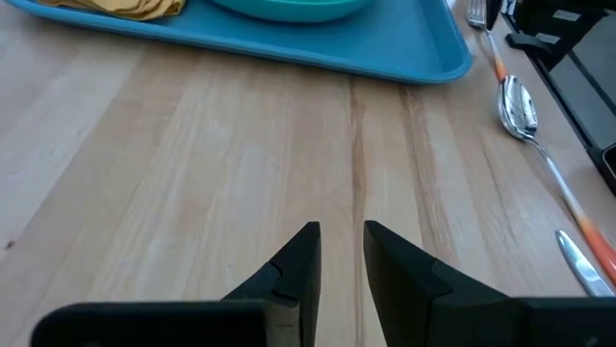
- Would you say the end effector should go up or down, in its camera view, to point directly at the knife? Tell me briefly.
- Down.
- Give the two-axis move, ignoring depth, that centers the gripper on the tray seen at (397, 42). Reply in plain English.
- Needs 8.6 cm to the right and 7.8 cm up to point at the tray.
- I need to point straight at the spoon seen at (516, 106). How much left/right, how much up/down? Tell me briefly.
- Shift it 18.2 cm to the right and 1.9 cm up.
